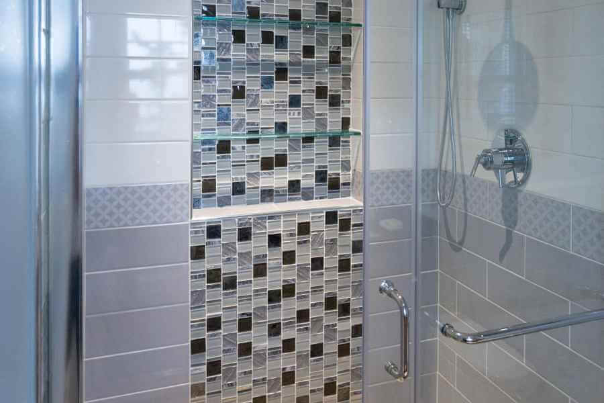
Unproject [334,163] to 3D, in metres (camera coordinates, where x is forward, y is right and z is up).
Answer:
(1.89, 0.12, 0.14)

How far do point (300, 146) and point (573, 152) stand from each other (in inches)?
43.0

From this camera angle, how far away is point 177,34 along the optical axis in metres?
1.48

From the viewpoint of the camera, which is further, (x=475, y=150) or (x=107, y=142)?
(x=107, y=142)

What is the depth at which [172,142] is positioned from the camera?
1.51 meters

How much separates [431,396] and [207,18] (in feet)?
4.26

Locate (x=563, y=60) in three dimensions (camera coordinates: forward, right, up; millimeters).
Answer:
(851, 447, 240)

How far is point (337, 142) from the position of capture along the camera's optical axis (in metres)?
1.88

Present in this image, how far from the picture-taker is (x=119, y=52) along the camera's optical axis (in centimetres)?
143

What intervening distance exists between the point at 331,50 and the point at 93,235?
3.44 ft

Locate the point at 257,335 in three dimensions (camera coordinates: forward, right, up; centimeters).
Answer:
(170, -15, -46)

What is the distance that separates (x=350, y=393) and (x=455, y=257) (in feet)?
3.32

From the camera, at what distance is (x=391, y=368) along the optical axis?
127 centimetres

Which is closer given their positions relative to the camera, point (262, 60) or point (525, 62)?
point (525, 62)

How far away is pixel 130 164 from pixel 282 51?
2.24 feet

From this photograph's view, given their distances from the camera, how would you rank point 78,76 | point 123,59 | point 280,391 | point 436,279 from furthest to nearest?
point 280,391
point 123,59
point 436,279
point 78,76

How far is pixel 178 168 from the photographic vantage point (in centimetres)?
153

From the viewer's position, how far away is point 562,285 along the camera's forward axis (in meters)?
0.87

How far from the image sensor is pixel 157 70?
58.0 inches

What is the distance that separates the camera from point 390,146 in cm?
133

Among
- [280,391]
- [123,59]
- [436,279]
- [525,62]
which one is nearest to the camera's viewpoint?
[525,62]

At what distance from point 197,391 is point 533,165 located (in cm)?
127

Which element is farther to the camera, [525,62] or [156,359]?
[156,359]
